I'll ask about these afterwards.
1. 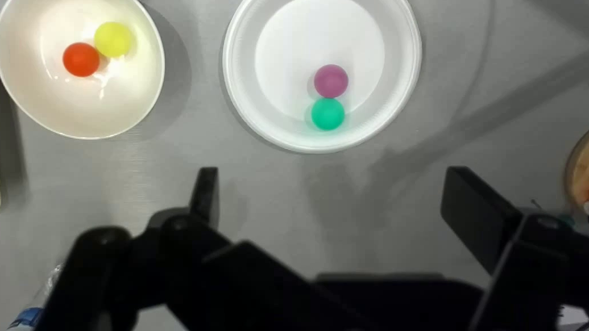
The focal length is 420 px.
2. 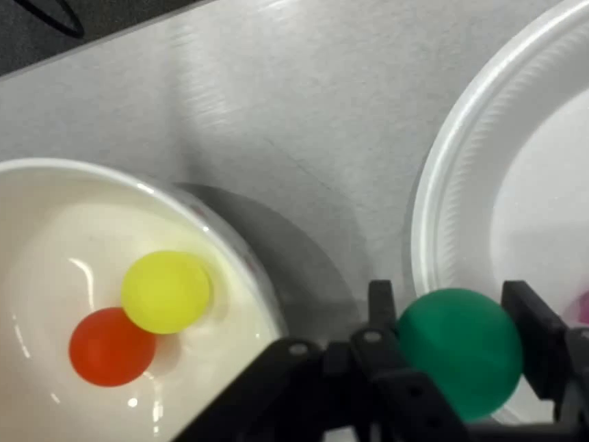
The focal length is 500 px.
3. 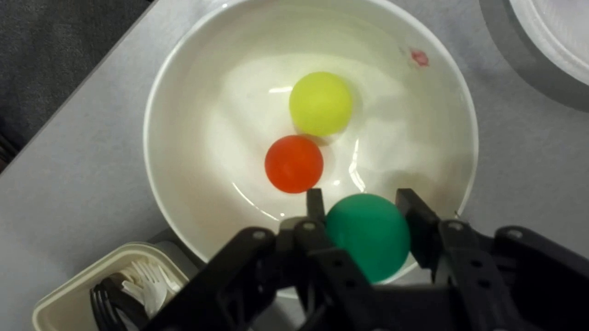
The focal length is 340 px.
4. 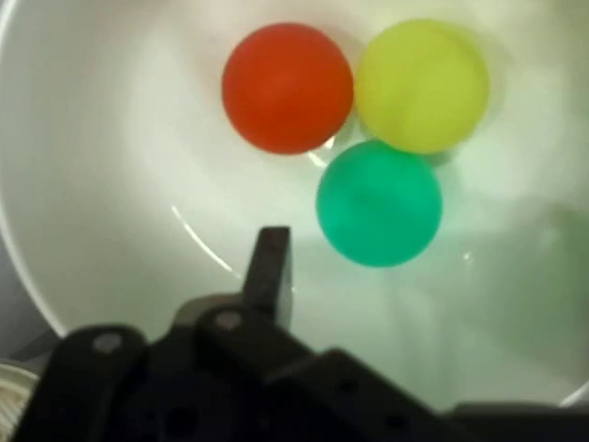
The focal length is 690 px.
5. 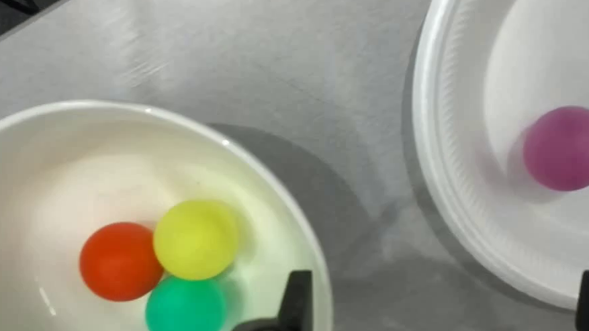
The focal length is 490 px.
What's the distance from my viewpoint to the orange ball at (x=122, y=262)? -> about 242 millimeters
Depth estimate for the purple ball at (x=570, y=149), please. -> about 225 millimeters
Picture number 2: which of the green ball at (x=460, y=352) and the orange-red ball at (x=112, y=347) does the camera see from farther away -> the orange-red ball
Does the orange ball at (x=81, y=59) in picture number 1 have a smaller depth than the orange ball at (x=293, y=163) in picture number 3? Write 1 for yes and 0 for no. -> 0
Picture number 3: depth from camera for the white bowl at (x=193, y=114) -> about 209 millimeters
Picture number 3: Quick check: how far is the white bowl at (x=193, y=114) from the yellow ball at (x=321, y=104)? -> about 79 millimeters
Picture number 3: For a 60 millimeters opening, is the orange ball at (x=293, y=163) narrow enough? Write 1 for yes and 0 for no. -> 1
